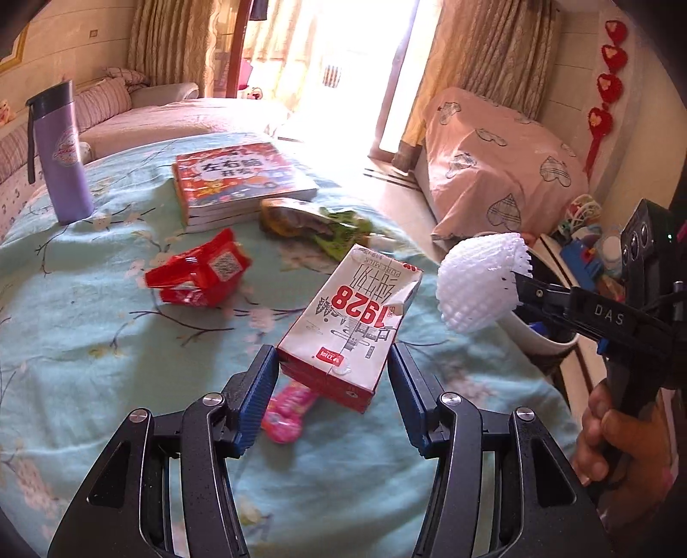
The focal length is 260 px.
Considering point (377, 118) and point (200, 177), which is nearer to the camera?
point (200, 177)

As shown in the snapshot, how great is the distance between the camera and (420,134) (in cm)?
164.4

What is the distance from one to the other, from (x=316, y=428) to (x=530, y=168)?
1.458 metres

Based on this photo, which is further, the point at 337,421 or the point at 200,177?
the point at 200,177

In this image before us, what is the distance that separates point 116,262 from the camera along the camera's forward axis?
7.86 inches

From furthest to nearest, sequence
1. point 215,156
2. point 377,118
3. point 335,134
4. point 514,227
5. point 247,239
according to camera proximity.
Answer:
point 335,134, point 377,118, point 514,227, point 215,156, point 247,239

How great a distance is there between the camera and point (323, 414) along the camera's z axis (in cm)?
15.5

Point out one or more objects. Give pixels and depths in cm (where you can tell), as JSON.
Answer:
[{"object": "smooth purple flask", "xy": [65, 155]}, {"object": "matt printed cloth", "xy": [86, 326]}, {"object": "cardboard milk carton", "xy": [357, 322], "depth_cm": 12.5}, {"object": "white foam net", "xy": [479, 286]}, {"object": "crinkled glossy red wrapper", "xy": [198, 275], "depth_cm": 16.2}]

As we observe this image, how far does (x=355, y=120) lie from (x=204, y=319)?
10.250 ft

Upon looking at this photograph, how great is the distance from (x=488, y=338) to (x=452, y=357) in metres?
0.049

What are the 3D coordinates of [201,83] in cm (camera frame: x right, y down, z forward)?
(-106.1, -163.4, 151.8)

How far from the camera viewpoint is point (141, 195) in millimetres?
275

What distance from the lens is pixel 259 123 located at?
125.2cm

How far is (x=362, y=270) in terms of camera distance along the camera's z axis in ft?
0.481

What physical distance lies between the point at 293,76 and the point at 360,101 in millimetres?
919

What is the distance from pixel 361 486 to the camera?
0.403 ft

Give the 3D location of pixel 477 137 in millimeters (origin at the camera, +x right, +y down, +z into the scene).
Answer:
(784, -775, 1102)

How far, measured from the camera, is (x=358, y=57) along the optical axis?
2.325 metres
